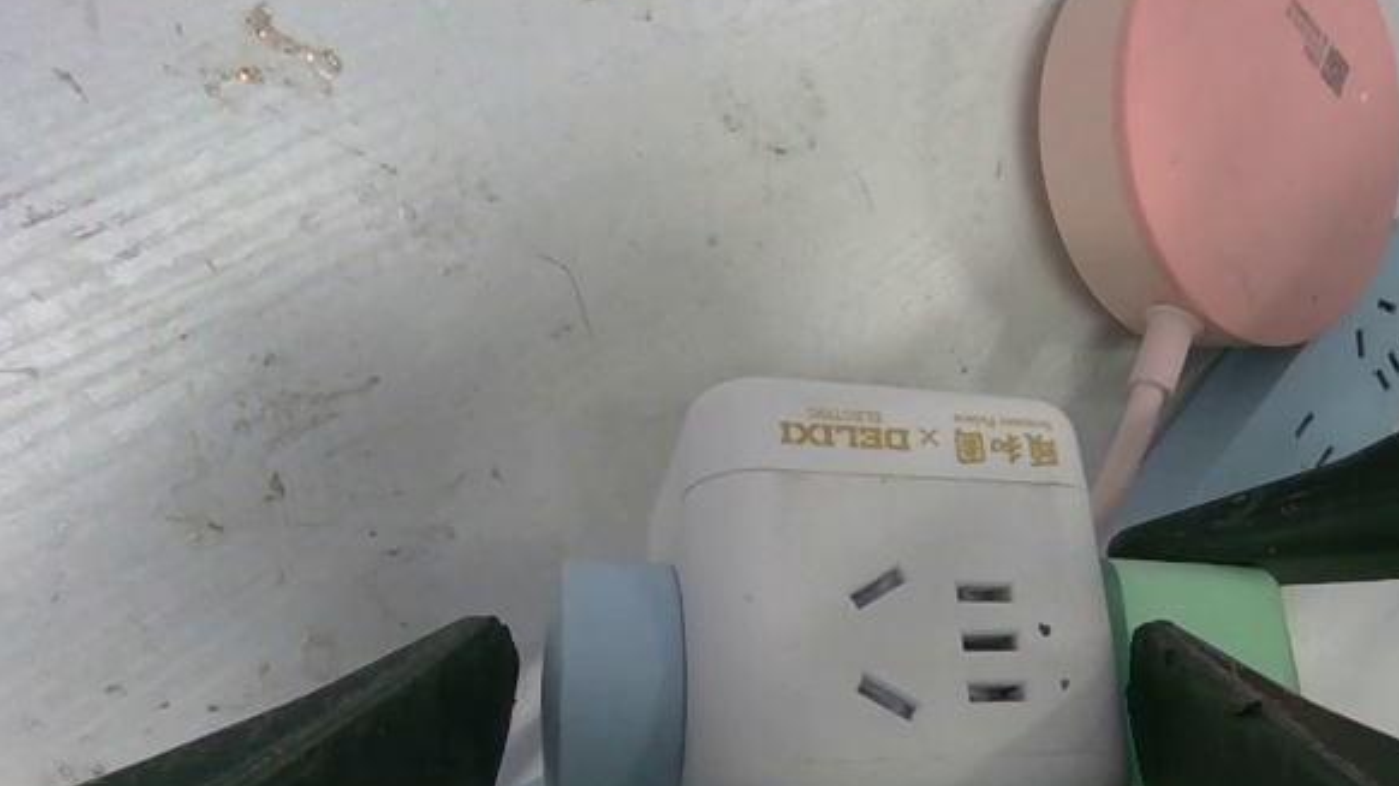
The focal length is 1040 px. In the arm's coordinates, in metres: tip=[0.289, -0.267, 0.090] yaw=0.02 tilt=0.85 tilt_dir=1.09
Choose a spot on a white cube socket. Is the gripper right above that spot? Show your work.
White cube socket: pixel (873, 616)
Spot straight below the gripper: (816, 638)
Offset right in the picture ≈ -0.004 m
Offset up in the picture ≈ 0.009 m
Picture right, in the arm's axes = (cos(yaw), sin(yaw)) = (cos(0.02), sin(0.02)) = (1.000, 0.020)
Picture up, in the arm's axes = (-sin(yaw), cos(yaw)) = (-0.020, 1.000)
Move = offset right × picture right + offset up × picture up = -0.004 × (1.000, 0.020) + 0.009 × (-0.020, 1.000) = (-0.004, 0.009) m
Goal = tip + move = (0.289, -0.267) + (-0.004, 0.009) = (0.285, -0.258) m
Distance to move = √((-0.004)² + 0.009²) = 0.010 m
Lined up (within 0.02 m)? 0.010 < 0.02, so yes
